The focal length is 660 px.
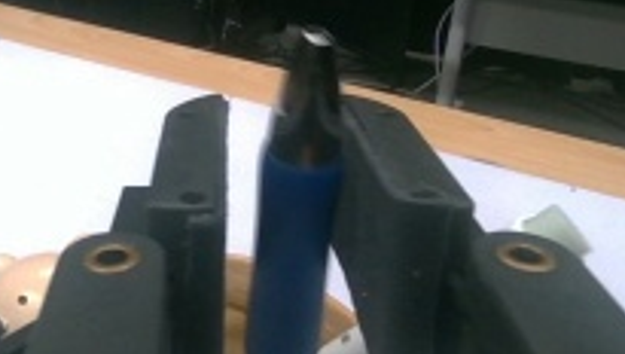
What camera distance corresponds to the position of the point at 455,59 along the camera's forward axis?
170.7 cm

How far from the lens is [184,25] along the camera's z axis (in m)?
1.601

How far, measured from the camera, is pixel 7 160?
33.3 centimetres

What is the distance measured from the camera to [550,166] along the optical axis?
0.415 m

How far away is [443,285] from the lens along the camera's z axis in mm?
77

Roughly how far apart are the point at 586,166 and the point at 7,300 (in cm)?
37.7

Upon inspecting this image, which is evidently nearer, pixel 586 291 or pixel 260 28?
pixel 586 291

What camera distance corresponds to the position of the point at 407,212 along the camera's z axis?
0.074m

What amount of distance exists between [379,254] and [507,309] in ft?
0.054

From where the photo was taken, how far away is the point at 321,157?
3.39 inches

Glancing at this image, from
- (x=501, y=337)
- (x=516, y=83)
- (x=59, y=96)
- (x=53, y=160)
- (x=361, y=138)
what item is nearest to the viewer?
(x=501, y=337)

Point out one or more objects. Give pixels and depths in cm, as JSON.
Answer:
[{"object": "blue pen", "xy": [291, 248], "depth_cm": 9.0}]

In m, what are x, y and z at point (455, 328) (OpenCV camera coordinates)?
(0.015, 0.016, 0.077)

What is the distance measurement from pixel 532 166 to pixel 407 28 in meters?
1.494

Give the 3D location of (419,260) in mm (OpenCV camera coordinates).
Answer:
(11, 9, 76)

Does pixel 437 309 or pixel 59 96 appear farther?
pixel 59 96

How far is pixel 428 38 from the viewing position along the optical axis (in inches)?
74.14

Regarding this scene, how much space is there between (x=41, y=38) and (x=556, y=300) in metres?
0.520
